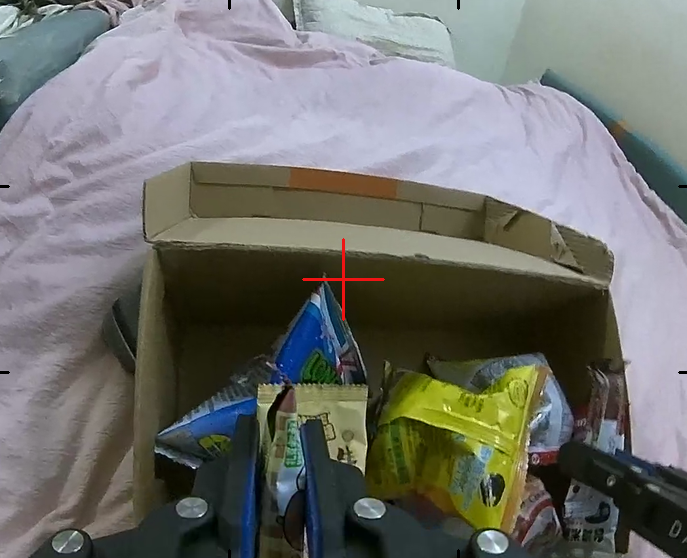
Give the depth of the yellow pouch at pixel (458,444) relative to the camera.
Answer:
~15.7 centimetres
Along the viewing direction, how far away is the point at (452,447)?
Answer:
~15.9 centimetres
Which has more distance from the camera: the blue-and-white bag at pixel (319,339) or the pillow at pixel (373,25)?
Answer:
the pillow
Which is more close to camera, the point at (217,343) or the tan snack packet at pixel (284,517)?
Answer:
the tan snack packet at pixel (284,517)
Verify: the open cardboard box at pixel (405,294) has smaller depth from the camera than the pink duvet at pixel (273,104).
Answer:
yep
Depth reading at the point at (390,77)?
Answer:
~84.0 centimetres
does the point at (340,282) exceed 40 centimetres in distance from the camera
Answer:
nope
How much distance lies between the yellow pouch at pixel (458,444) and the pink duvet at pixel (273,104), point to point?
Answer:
~63.9 centimetres
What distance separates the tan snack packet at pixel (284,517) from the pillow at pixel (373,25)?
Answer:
~151.3 centimetres
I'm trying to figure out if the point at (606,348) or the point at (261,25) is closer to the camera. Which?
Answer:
the point at (606,348)
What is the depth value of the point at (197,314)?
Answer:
~22.7 centimetres
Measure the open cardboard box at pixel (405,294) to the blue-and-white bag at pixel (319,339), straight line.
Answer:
~6.6 centimetres
